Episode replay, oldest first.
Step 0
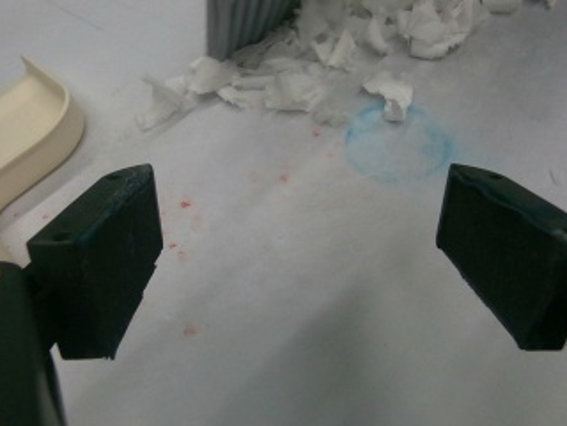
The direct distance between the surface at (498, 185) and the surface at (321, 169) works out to 0.090 metres.
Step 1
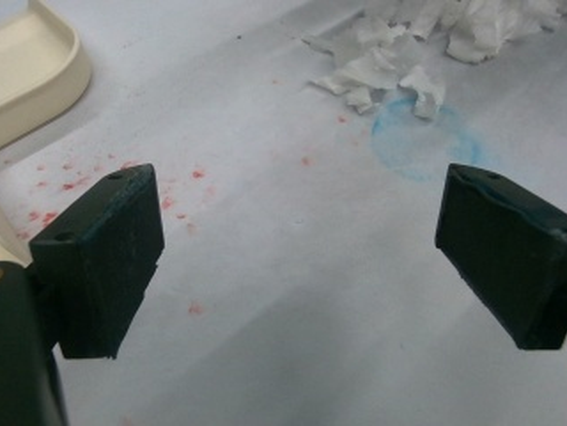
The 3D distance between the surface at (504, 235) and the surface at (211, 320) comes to 0.090 metres.
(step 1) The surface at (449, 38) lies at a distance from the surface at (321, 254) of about 0.140 metres.
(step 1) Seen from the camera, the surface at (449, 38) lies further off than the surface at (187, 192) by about 0.041 metres.
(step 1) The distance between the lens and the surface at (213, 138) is 0.172 metres.
